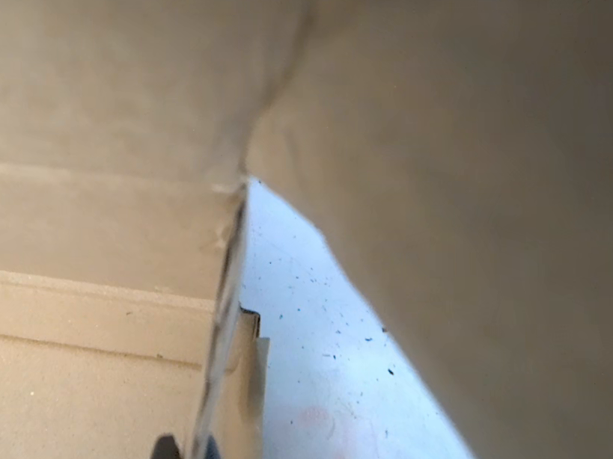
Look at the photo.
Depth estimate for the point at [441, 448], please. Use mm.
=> Maybe 256 millimetres.
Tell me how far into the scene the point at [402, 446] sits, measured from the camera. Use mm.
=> Estimated at 254 millimetres.
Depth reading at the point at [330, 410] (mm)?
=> 254 millimetres from the camera.
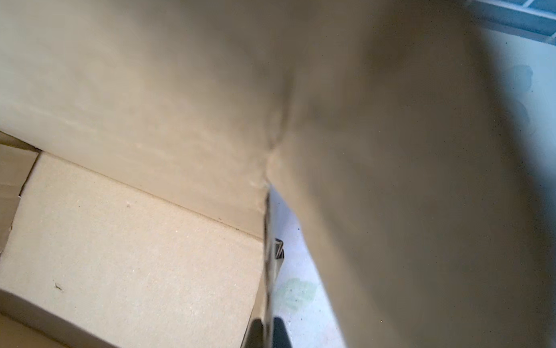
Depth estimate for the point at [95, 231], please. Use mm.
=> Maybe 279 millimetres.
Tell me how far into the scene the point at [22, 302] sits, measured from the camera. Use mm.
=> Estimated at 261 millimetres.
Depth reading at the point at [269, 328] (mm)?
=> 85 millimetres from the camera.
